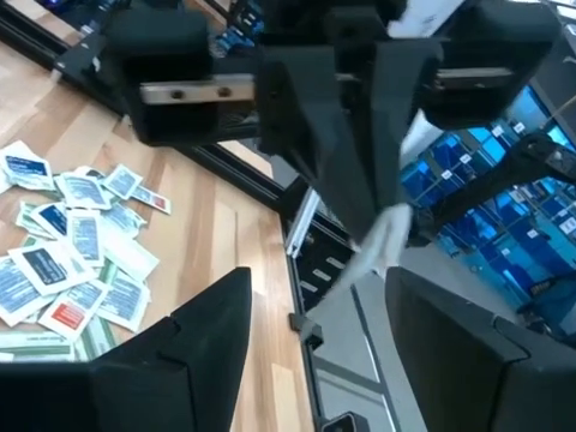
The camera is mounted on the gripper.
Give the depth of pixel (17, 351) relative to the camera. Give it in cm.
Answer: 27.4 cm
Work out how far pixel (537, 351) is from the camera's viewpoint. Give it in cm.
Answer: 6.1 cm
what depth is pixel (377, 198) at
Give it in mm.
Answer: 142 mm
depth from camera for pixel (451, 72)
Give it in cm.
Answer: 18.4 cm
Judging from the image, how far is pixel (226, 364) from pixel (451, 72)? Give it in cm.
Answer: 17.1 cm
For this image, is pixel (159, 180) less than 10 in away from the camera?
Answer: No
